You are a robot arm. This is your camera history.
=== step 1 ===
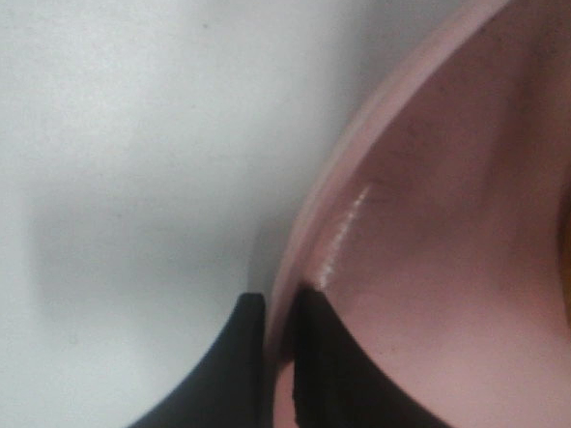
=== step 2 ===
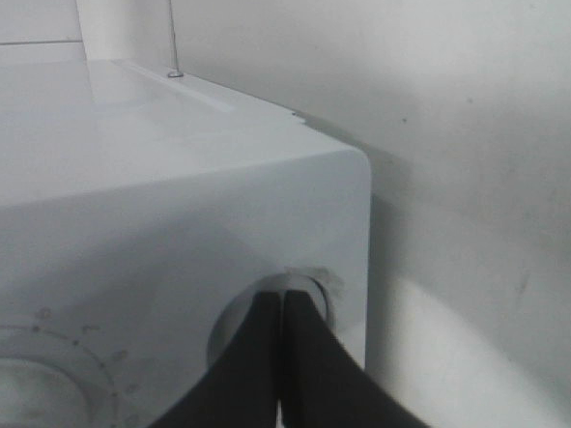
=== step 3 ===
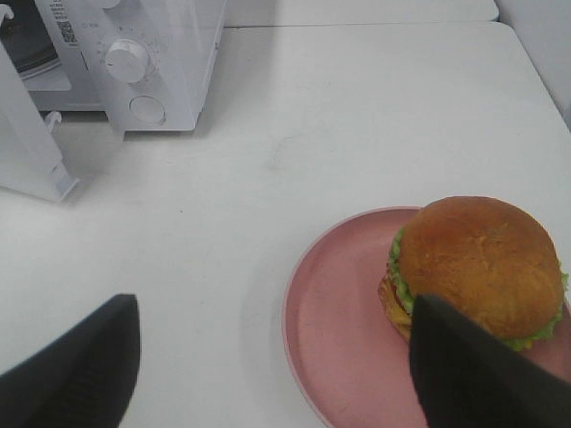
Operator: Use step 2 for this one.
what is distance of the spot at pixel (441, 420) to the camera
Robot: Approx. 14.1 cm.
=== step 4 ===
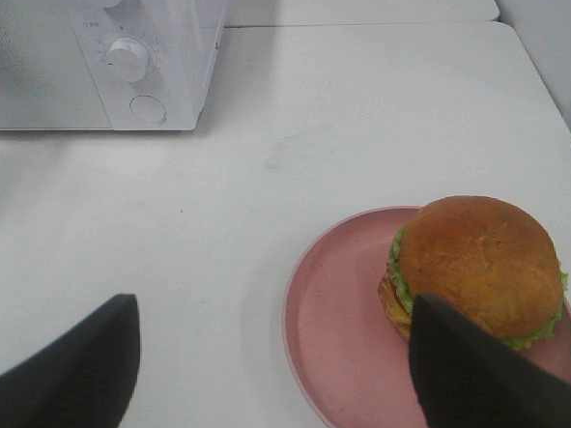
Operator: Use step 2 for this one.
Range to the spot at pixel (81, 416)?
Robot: Approx. 9.2 cm.
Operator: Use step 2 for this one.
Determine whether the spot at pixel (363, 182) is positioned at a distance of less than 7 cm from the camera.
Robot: No.
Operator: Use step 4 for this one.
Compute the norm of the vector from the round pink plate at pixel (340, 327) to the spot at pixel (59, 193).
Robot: Approx. 31.3 cm.
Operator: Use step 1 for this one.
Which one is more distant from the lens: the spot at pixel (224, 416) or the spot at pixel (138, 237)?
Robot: The spot at pixel (138, 237).
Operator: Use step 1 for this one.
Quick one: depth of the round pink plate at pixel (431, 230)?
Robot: Approx. 11.7 cm.
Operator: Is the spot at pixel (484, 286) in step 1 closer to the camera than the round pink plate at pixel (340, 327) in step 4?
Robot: Yes.
